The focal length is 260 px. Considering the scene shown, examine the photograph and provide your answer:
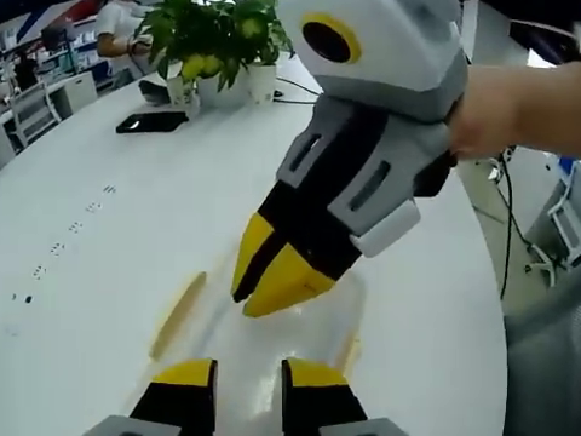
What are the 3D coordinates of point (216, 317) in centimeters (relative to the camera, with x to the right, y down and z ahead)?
(-6.5, 8.9, 21.0)

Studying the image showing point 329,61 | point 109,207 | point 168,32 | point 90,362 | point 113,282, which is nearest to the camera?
point 329,61

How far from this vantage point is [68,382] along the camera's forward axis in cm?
12.9

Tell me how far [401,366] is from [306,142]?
0.207m

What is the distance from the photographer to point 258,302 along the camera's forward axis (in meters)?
0.120

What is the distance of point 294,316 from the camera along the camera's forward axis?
0.726ft

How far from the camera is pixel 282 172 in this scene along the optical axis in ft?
0.465

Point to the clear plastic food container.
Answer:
[266,354]

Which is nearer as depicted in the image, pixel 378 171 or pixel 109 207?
pixel 378 171

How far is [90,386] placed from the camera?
0.442ft

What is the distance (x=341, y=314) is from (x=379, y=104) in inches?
7.33

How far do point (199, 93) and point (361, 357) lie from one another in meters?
0.626

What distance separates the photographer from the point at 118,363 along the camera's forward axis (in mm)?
159

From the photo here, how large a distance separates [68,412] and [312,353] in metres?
0.236

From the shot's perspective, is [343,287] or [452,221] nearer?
[343,287]

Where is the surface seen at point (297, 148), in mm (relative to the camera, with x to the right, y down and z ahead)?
(4, -39, 142)

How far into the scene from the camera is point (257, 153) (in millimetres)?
418

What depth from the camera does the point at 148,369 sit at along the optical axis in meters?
0.163
